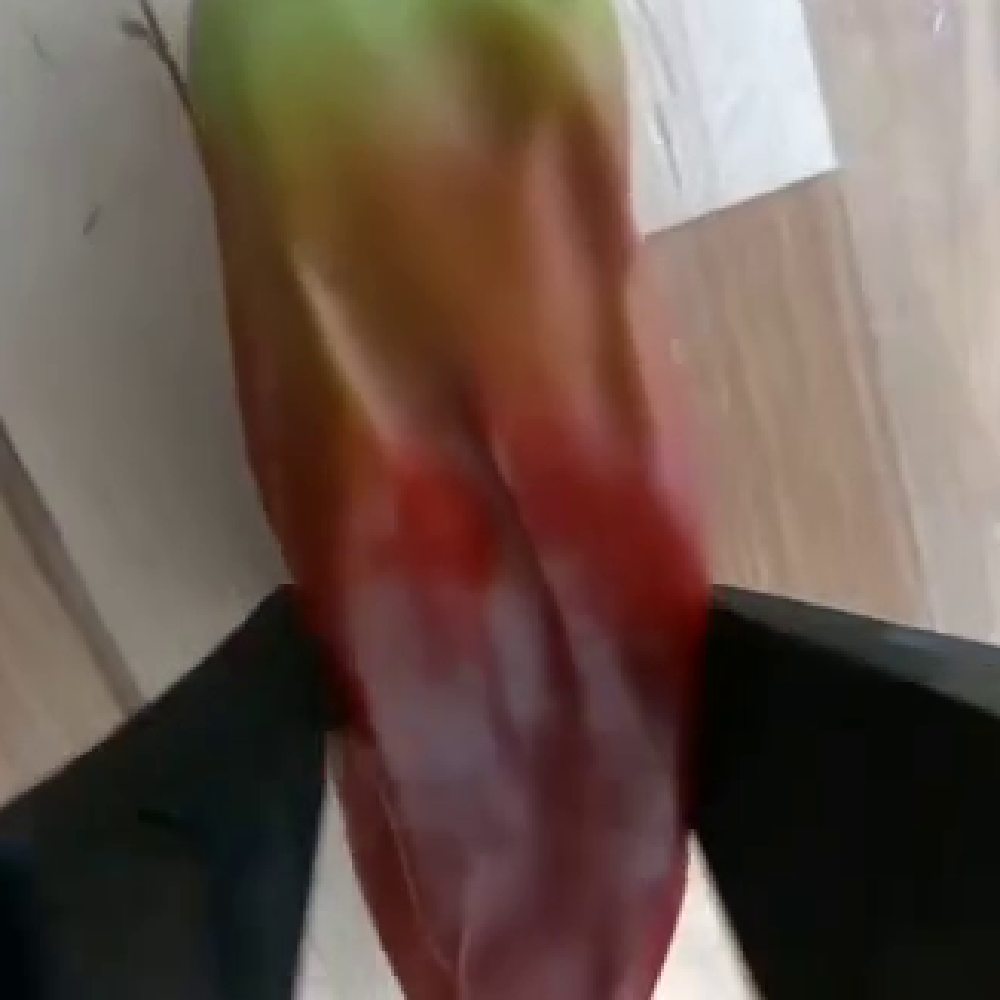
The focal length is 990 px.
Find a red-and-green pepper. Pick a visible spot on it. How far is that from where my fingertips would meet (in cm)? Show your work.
Where the fingertips would meet: pixel (491, 621), depth ≈ 10.9 cm
Red-and-green pepper: pixel (454, 420), depth ≈ 8.0 cm
Forward = object depth - fingertip depth = 8.0 - 10.9 = -2.9 cm
Right of the fingertips ≈ -0.6 cm
Down from the fingertips ≈ -2.1 cm
Total distance = √(forward² + right² + down²) = √((-2.9)² + (-0.6)² + (-2.1)²) = 3.6 cm
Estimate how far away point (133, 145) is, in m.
0.095
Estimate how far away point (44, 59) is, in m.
0.092
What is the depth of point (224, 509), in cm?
10.7
